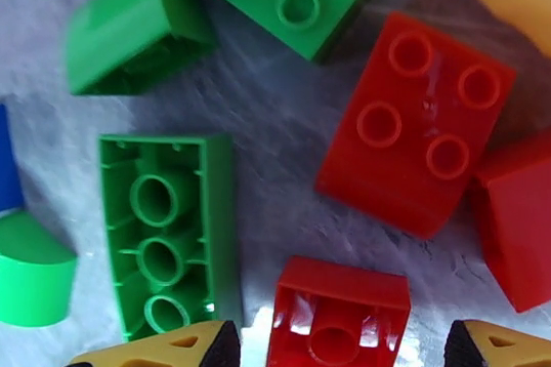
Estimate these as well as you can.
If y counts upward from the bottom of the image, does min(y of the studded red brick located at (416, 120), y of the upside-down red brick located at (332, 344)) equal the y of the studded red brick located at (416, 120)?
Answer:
no
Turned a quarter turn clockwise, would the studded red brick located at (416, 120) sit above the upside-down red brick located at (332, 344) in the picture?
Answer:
no
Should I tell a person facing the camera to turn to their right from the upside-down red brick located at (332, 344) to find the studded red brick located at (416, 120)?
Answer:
no
